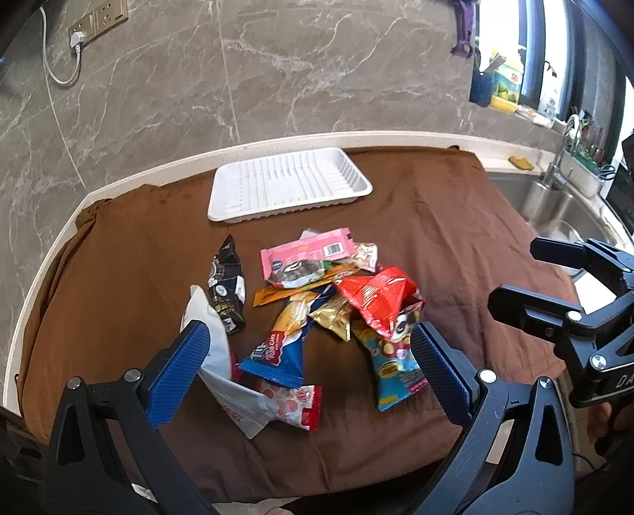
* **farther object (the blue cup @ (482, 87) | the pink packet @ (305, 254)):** the blue cup
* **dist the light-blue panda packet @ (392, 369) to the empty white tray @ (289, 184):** 396 mm
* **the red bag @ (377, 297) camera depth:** 223 mm
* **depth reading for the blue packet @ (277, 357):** 220 mm
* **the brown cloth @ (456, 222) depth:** 389 mm
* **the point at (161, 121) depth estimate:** 417 mm
